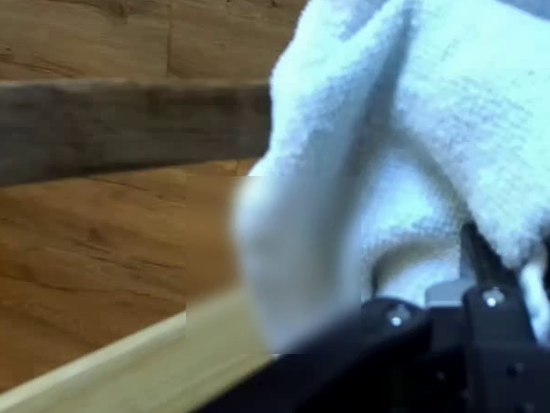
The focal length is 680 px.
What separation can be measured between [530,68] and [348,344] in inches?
2.75

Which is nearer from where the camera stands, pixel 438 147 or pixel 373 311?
pixel 373 311

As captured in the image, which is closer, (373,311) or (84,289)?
(373,311)

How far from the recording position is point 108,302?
63.81 inches

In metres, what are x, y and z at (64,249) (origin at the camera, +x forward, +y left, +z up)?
(1.600, 0.459, -0.095)

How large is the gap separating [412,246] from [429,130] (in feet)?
0.094

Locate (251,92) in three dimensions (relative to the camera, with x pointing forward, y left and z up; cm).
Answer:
(17.4, 0.6, 2.9)

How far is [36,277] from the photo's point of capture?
5.439ft

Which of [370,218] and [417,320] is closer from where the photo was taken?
[417,320]

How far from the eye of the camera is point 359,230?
16.0cm

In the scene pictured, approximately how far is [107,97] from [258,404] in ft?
0.286

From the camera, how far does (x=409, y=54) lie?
0.485 feet

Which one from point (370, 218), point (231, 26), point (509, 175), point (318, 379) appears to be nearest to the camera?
point (318, 379)

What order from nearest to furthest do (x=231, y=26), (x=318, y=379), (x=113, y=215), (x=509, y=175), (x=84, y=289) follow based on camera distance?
(x=318, y=379) → (x=509, y=175) → (x=231, y=26) → (x=113, y=215) → (x=84, y=289)

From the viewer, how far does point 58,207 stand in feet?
5.124

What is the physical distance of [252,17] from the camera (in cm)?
124.3

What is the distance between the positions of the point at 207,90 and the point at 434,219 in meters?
0.064

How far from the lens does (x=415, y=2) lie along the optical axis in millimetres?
147

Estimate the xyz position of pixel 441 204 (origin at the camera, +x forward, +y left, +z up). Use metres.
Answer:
(0.150, -0.038, 0.001)

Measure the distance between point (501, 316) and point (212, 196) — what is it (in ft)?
4.298

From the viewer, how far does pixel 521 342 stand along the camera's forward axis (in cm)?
10.3

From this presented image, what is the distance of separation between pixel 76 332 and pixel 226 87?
161.5cm

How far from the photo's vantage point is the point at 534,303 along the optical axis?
130 millimetres
